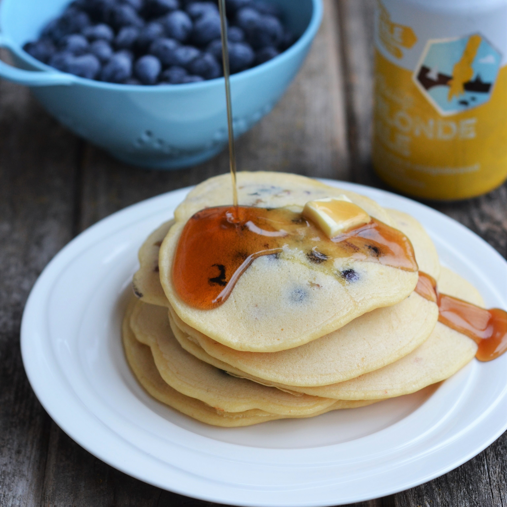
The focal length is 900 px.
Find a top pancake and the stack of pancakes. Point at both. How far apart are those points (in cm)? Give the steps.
Top pancake: at (284, 278), depth ≈ 35.7 cm
Stack of pancakes: at (290, 321), depth ≈ 34.6 cm
Gap in the image plane ≈ 1.7 cm
Depth gap = 35.7 - 34.6 = 1.1 cm
Total distance = sqrt(gap in the image plane^2 + depth gap^2) = sqrt(1.7^2 + 1.1^2) = 2.0 cm
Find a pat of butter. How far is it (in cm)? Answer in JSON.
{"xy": [335, 214], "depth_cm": 37.1}
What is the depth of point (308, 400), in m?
0.357
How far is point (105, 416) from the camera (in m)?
0.352
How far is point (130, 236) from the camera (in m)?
0.441
